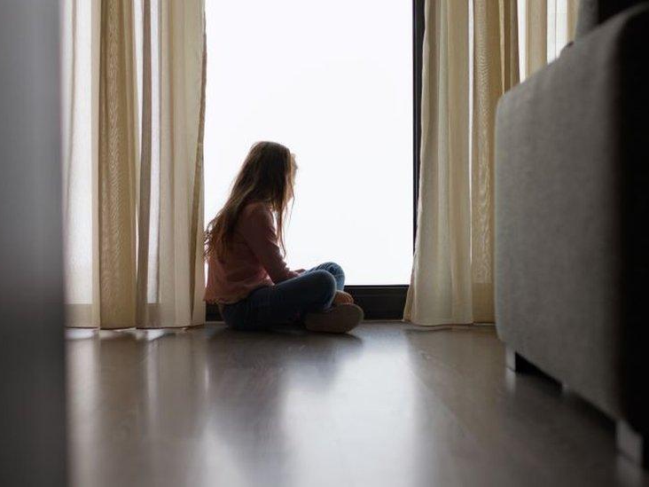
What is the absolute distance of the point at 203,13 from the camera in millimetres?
2605

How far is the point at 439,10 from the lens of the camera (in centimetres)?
263

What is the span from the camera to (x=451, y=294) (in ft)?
8.46

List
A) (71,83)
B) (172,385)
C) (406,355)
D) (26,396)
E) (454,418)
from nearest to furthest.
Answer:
(26,396) < (454,418) < (172,385) < (406,355) < (71,83)

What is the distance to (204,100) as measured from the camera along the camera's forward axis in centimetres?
262

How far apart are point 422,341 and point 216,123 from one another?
51.1 inches

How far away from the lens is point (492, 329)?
2466 mm

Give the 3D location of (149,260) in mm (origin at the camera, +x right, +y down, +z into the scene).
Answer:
(-613, 59, 2534)

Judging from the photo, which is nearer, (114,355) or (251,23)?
(114,355)

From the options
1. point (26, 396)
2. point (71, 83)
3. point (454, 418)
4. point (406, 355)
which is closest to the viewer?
point (26, 396)

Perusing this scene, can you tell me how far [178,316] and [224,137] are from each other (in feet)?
2.60

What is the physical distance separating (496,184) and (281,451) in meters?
0.96

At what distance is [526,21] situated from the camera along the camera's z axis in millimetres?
2602

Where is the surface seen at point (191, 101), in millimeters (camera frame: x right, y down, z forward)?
(-480, -514, 2619)

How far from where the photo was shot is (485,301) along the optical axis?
2.59 meters

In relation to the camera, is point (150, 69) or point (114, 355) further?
point (150, 69)

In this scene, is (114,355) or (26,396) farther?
(114,355)

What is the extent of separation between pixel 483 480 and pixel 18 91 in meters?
0.77

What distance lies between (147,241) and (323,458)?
1.67m

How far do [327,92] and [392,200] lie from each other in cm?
51

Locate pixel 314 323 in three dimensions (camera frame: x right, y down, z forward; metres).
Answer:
(-0.03, 0.27, 2.48)

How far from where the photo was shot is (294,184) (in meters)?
2.76

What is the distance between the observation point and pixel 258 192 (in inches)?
102
